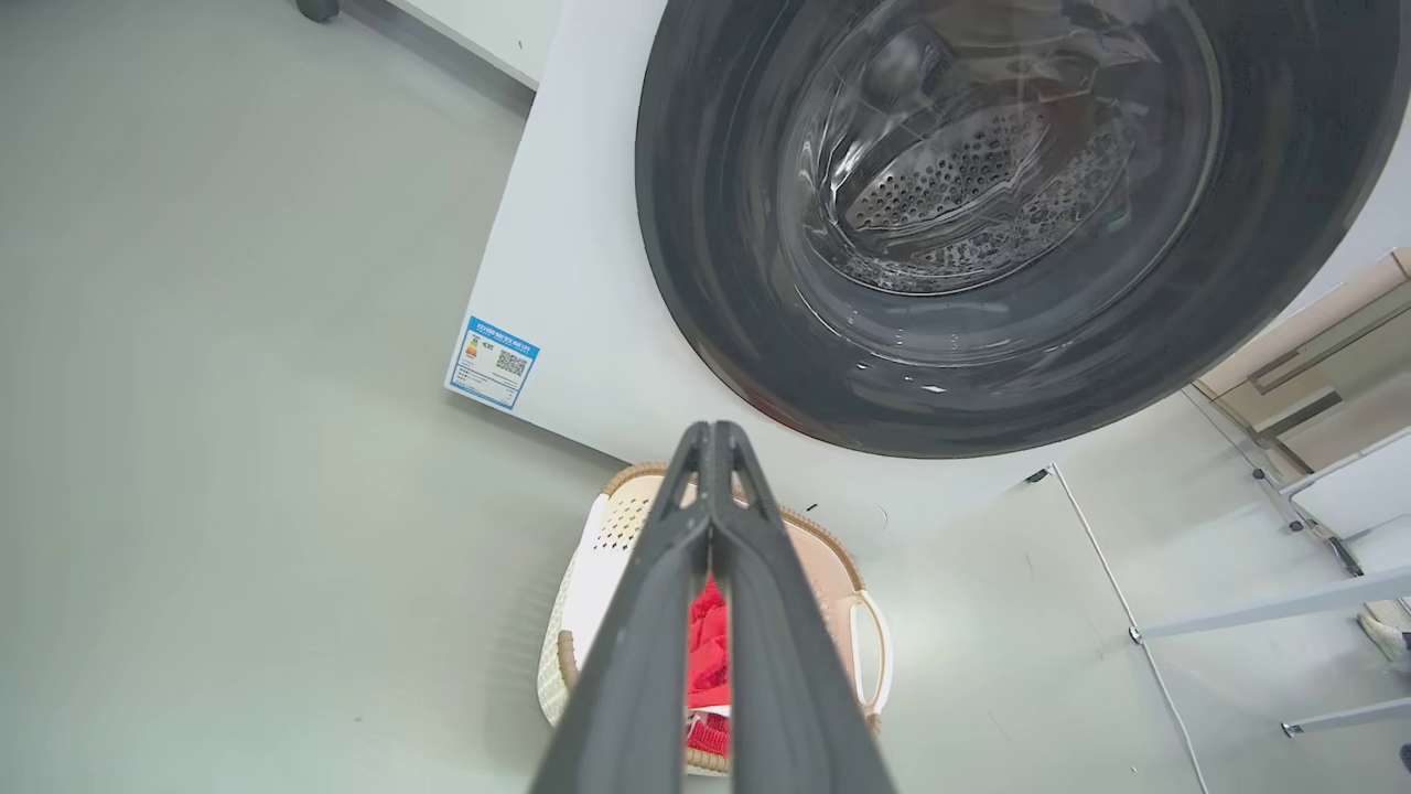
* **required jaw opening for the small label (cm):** 6.7
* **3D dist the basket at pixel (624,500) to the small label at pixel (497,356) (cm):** 18.8
